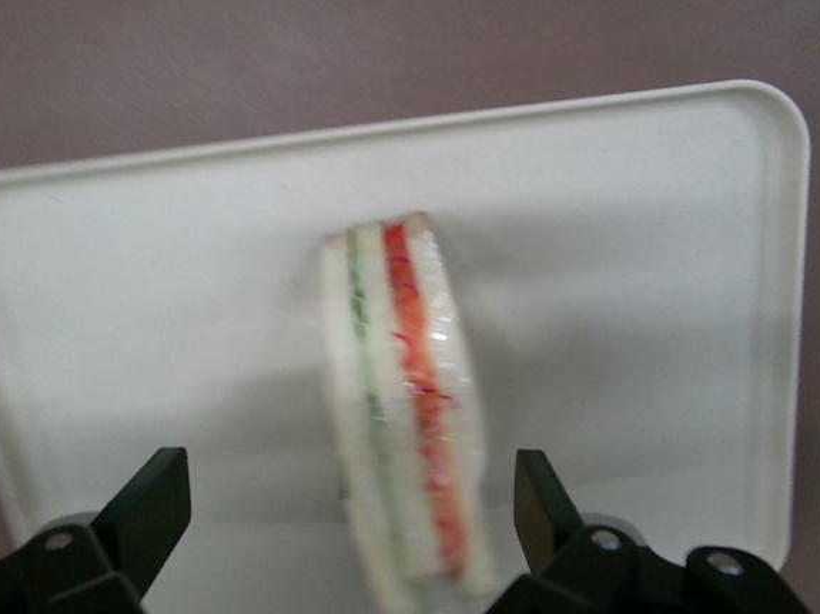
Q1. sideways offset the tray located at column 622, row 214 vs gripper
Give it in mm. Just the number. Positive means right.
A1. 114

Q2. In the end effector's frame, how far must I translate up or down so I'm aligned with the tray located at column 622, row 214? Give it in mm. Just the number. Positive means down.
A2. -67

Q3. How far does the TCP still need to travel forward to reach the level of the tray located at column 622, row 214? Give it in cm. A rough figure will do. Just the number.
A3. 10

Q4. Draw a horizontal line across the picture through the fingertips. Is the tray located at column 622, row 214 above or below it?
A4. above

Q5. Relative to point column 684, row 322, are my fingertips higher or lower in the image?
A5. lower

